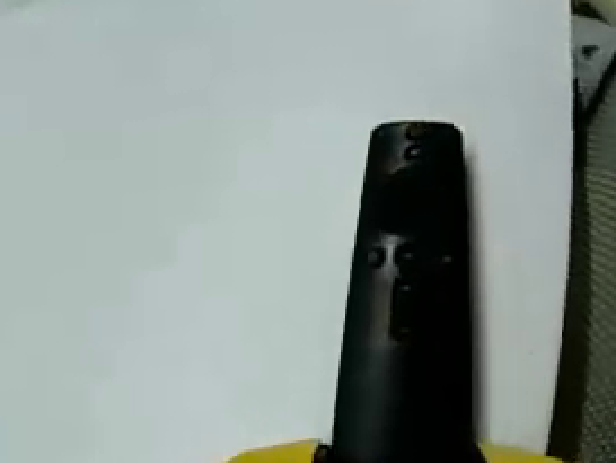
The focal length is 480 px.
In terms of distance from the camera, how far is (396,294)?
0.136 metres

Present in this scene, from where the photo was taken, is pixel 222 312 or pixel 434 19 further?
pixel 434 19

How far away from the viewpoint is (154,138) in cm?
23.0

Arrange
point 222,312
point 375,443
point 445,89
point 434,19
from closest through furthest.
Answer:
point 375,443, point 222,312, point 445,89, point 434,19

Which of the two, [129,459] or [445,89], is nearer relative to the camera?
[129,459]

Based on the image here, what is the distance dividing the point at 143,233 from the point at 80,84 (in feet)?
0.529

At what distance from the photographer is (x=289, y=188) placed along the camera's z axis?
0.193m

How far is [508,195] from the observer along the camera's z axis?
0.171 m

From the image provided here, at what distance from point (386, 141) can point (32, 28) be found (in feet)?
1.359

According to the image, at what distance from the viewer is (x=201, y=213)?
0.633ft

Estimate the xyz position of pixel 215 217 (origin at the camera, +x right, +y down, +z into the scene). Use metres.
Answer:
(-0.038, -0.005, 0.190)

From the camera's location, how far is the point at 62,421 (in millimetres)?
147

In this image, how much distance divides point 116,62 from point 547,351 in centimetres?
30.3

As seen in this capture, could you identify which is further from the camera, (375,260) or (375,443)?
(375,260)

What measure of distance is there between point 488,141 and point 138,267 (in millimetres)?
154

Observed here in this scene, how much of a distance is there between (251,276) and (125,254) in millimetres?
59

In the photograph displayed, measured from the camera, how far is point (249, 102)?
0.234m

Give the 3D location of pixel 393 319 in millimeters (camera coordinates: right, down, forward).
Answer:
(24, 25, 131)

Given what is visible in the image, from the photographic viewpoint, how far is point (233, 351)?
0.504 ft

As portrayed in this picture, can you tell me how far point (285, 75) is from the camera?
0.245 meters

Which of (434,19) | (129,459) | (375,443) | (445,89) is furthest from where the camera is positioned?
(434,19)

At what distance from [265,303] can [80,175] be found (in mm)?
132

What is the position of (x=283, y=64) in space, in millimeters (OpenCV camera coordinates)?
(-16, -91, 252)
